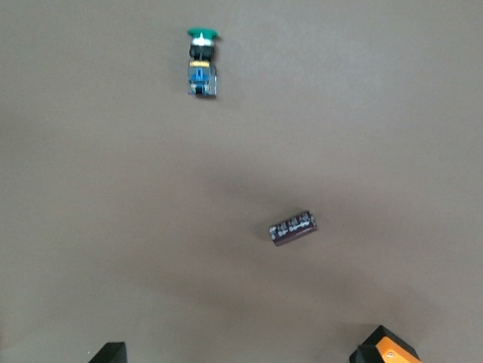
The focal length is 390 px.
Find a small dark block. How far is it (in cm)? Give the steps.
Position in the image: (299, 225)
Endpoints: (271, 238), (313, 219)
Size in the image = √((313 − 271)² + (238 − 219)²) = 46 px
True size ≈ 6.3 cm
Depth = focal length × true size / size in the image = 390 × 6.3 / 46 = 53.4 cm
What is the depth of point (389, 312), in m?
0.579
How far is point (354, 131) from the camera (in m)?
0.517
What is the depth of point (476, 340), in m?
0.581
